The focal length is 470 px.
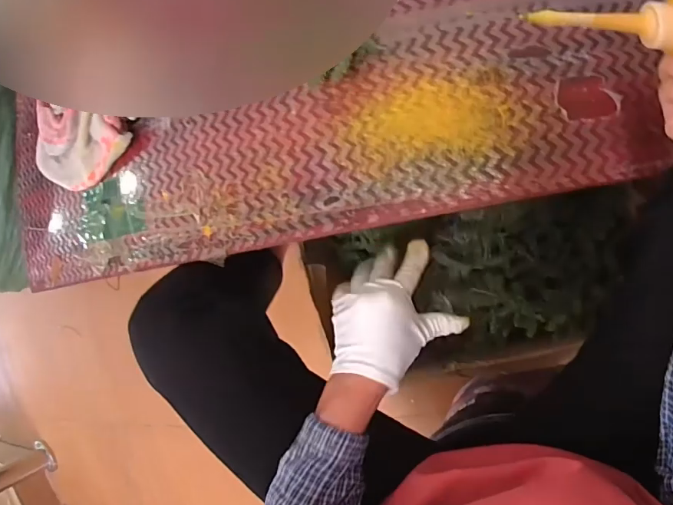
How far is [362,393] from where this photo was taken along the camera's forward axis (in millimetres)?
383

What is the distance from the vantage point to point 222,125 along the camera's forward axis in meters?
0.469

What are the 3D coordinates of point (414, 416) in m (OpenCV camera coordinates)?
(0.126, 0.279, 0.760)

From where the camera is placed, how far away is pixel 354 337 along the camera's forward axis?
16.23 inches

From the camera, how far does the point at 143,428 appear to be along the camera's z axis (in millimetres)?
1094

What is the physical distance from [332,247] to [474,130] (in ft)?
1.210

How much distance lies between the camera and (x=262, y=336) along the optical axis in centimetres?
51.9

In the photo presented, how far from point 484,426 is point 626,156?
37.4 centimetres

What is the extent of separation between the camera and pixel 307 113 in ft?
1.421

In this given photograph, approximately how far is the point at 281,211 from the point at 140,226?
0.195 meters

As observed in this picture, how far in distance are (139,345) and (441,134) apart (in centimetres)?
35.5

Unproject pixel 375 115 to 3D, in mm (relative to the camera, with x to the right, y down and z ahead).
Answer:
(33, -122, 410)

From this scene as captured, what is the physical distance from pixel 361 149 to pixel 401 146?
3.7cm

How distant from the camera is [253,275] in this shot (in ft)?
1.813

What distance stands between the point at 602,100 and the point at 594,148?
0.140 feet

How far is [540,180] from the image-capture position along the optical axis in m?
0.364

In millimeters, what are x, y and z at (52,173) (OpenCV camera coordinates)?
(-414, -106, 584)

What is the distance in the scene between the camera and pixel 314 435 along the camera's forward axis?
14.95 inches
